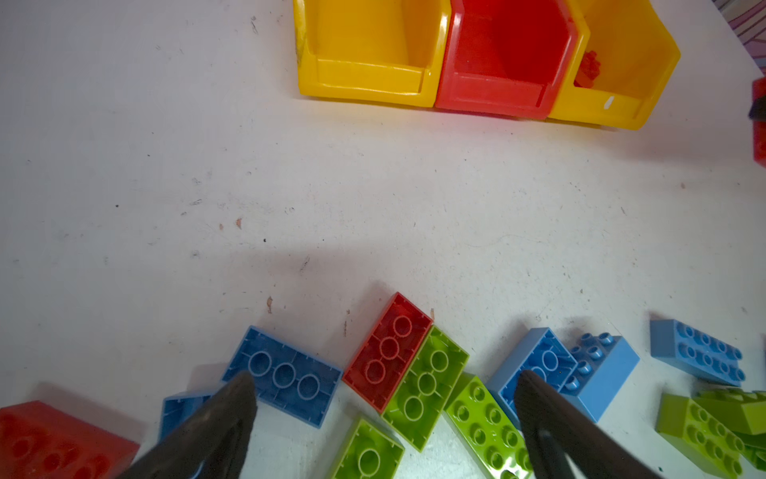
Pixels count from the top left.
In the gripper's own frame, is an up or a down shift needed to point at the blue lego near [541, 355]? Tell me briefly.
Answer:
The gripper should go down.
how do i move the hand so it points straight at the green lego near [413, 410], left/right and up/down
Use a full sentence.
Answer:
Depth aside, aligning with the green lego near [413, 410] needs a move of 0.8 inches right and 3.4 inches down.
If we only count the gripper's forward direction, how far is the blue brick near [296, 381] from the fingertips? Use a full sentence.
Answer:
Measured along the approach axis, the fingertips are short of the blue brick near [296, 381] by 2.0 inches.
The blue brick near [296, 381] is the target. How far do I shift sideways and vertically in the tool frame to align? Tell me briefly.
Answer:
Go 2.1 inches left and 2.5 inches down.
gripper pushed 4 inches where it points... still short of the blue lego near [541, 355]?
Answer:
no
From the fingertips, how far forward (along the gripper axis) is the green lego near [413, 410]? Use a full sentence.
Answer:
The forward distance from the fingertips along the gripper's axis to the green lego near [413, 410] is 1.8 inches.
